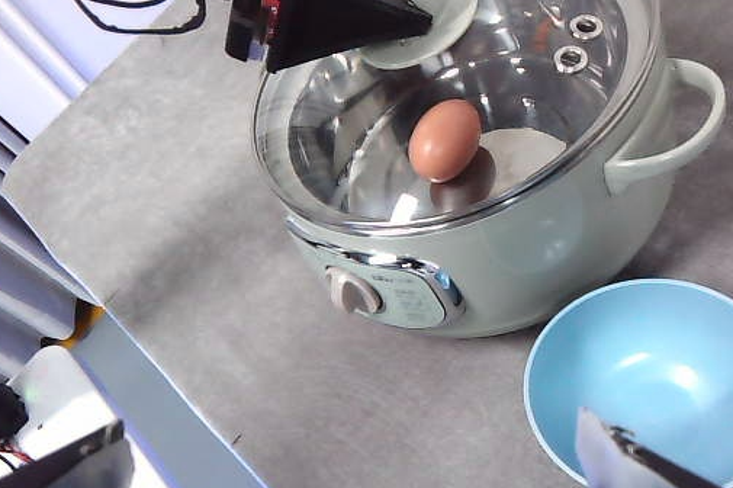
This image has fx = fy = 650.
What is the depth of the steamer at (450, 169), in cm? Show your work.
Real span ≈ 21.8 cm
Edges: (307, 258), (662, 40)
Span in the image = √((662 - 307)² + (258 - 40)²) = 417 px
Depth = focal length · real span / span in the image = 650 · 21.8 / 417 = 34.0 cm
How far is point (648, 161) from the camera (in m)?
0.308
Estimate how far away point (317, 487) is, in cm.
43.1
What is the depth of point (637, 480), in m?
0.108
